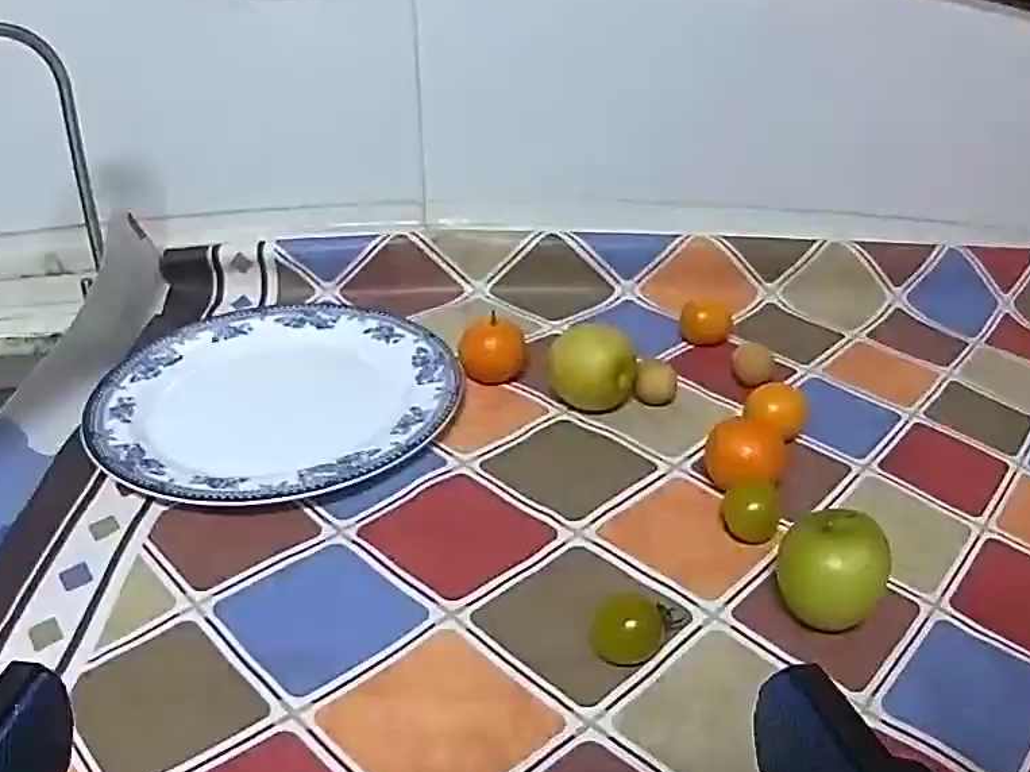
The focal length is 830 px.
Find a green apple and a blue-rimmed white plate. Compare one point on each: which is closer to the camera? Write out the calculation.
Green apple: at (830, 562), depth ≈ 29.6 cm
Blue-rimmed white plate: at (284, 402), depth ≈ 48.3 cm
Depths: 29.6 < 48.3
Closer to the camera: green apple
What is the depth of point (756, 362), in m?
0.473
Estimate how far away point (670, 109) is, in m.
0.552
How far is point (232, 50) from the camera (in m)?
0.549
